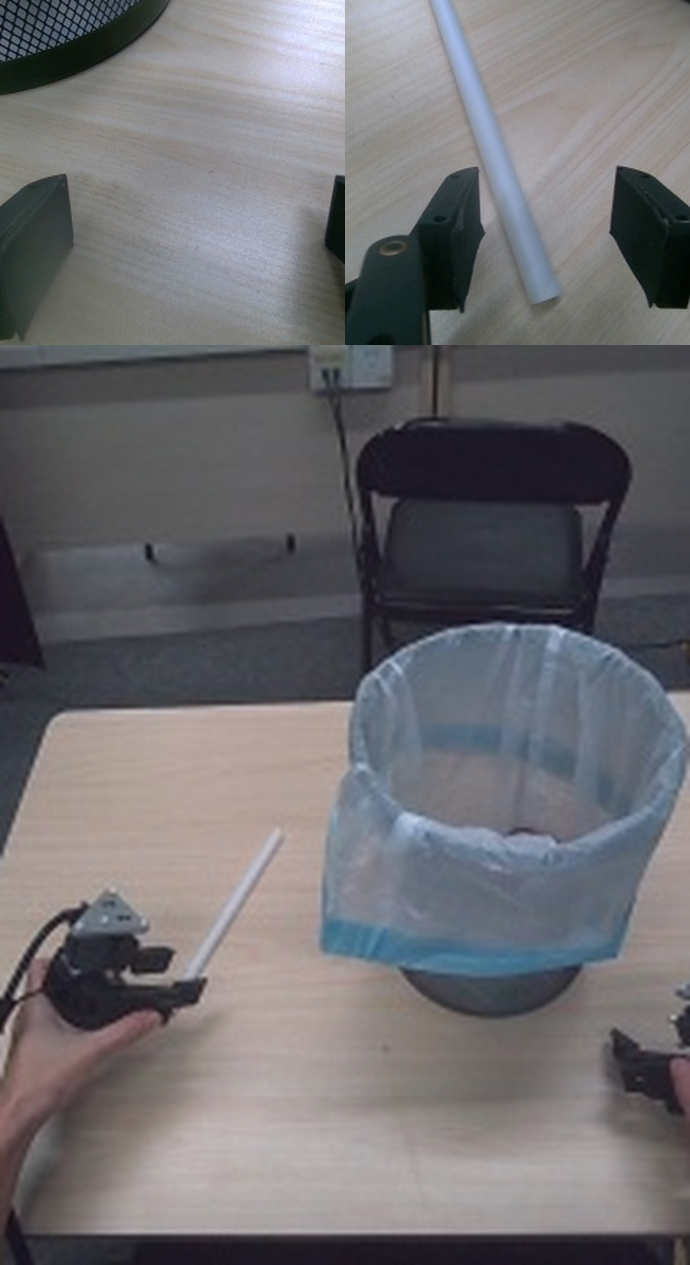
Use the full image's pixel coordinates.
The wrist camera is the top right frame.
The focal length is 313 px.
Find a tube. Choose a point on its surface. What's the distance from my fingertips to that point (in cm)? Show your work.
Where the fingertips would meet: pixel (544, 193), depth: about 11.4 cm
Tube: pixel (493, 137), depth: about 14.8 cm
Ahead = object depth - fingertip depth = 14.8 - 11.4 = 3.4 cm
Right of the fingertips: about -2.1 cm
Down from the fingertips: about -2.4 cm
Straight-line distance = sqrt(ahead^2 + right^2 + down^2) = sqrt(3.4^2 + (-2.1)^2 + (-2.4)^2) = 4.7 cm
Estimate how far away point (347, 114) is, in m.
0.15
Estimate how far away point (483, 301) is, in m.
0.12
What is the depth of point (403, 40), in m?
0.18
